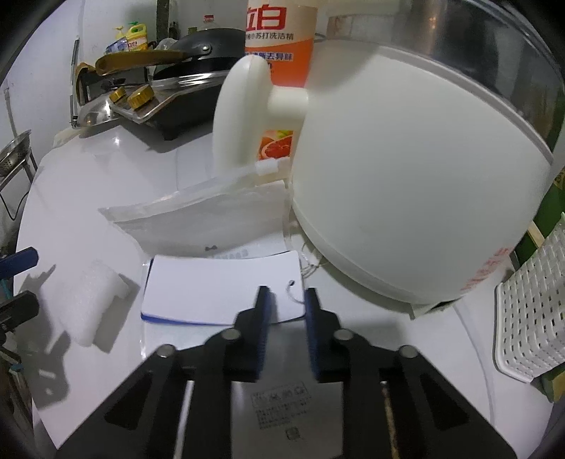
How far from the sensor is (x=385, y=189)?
71 millimetres

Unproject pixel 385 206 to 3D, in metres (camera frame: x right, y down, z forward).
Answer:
(0.037, -0.011, 0.075)

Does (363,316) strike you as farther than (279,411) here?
Yes

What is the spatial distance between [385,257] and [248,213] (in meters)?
0.08

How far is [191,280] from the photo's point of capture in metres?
0.13

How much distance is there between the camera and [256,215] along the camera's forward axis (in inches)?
5.19

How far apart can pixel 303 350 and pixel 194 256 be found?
9.6 cm

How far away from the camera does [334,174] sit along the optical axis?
8.7 centimetres

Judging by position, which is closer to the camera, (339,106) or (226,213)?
(339,106)

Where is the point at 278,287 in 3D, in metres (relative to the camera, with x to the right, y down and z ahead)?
(-0.005, 0.032, 0.131)

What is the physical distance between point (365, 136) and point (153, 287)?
0.469 ft

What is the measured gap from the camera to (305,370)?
103 millimetres

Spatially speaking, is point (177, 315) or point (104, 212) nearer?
point (104, 212)

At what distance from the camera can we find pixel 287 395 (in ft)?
0.30

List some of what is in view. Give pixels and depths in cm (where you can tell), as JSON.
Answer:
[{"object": "bigger printed sheet", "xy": [275, 406], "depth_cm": 8.8}, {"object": "clear plastic bag", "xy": [197, 219]}, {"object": "white rice cooker", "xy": [405, 176], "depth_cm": 6.3}, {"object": "orange dish soap bottle", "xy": [279, 70], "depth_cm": 11.3}, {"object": "white foam block", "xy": [88, 300]}, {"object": "white plastic basket", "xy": [529, 317]}]

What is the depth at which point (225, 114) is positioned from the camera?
8.8cm

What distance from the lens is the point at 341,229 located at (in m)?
0.10

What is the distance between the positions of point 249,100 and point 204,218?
68 mm
